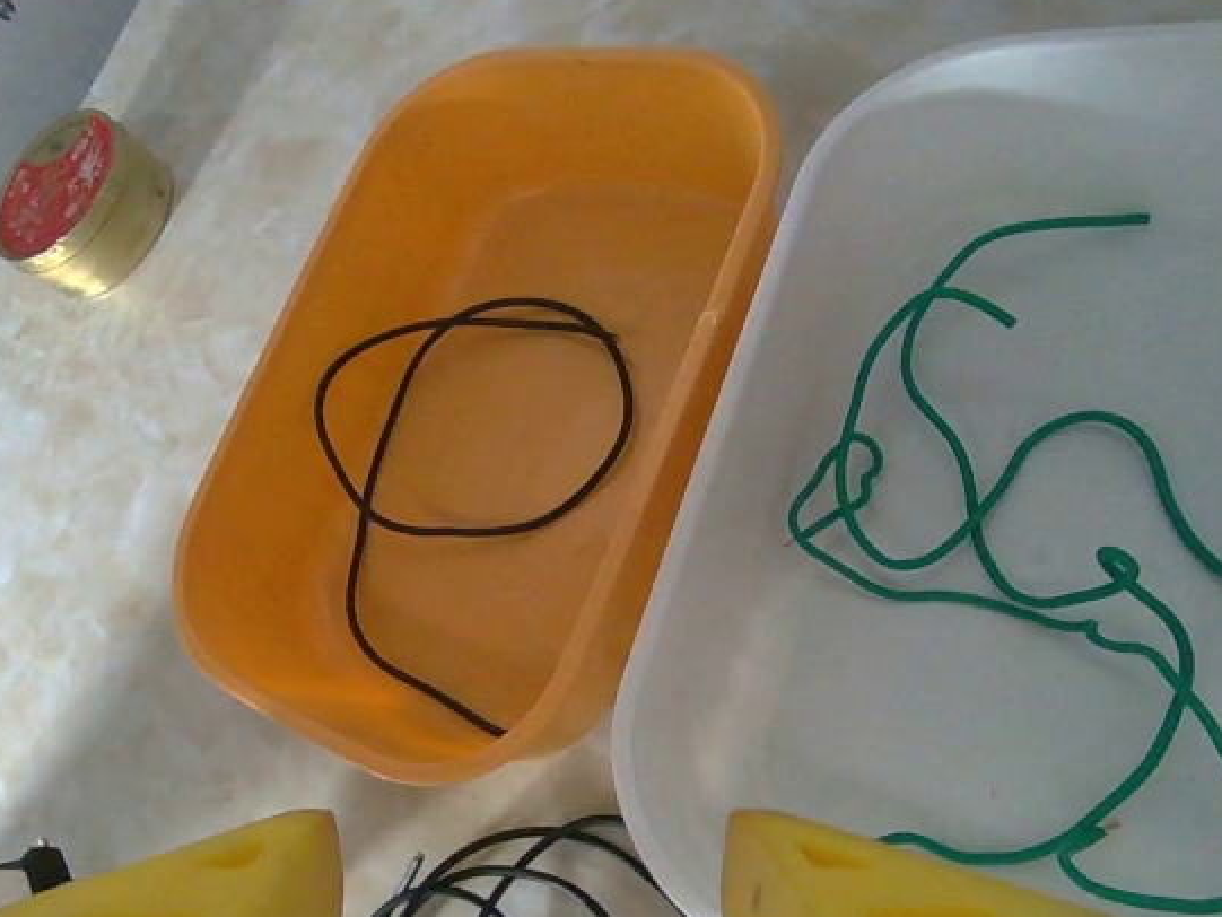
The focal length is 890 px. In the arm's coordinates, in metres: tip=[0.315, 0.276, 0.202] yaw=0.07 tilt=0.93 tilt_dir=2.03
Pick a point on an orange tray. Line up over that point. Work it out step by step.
Orange tray: pixel (599, 181)
Going straight down, the gripper lands at: (825, 869)
Offset right in the image: about -0.052 m
Offset up in the image: about 0.255 m
Image right, in the arm's axes = (cos(yaw), sin(yaw)) = (cos(0.07), sin(0.07)) = (0.998, 0.070)
Image up, in the arm's axes = (-sin(yaw), cos(yaw)) = (-0.070, 0.998)
Move = offset right * image right + offset up * image up = -0.052 * (0.998, 0.070) + 0.255 * (-0.070, 0.998) = (-0.070, 0.251) m
New position = tip + move = (0.315, 0.276) + (-0.070, 0.251) = (0.245, 0.527) m
Length of the move = sqrt((-0.070)^2 + 0.251^2) = 0.261 m
Lined up to begin with (within 0.02 m)? 0.261 >= 0.02, so no
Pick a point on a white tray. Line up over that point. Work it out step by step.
White tray: pixel (780, 690)
Going straight down, the gripper lands at: (825, 869)
Offset right in the image: about -0.006 m
Offset up in the image: about 0.052 m
Image right, in the arm's axes = (cos(yaw), sin(yaw)) = (cos(0.07), sin(0.07)) = (0.998, 0.070)
Image up, in the arm's axes = (-sin(yaw), cos(yaw)) = (-0.070, 0.998)
Move = offset right * image right + offset up * image up = -0.006 * (0.998, 0.070) + 0.052 * (-0.070, 0.998) = (-0.010, 0.051) m
New position = tip + move = (0.315, 0.276) + (-0.010, 0.051) = (0.305, 0.327) m
Length of the move = sqrt((-0.010)^2 + 0.051^2) = 0.052 m
Lined up to begin with (within 0.02 m)? 0.052 >= 0.02, so no
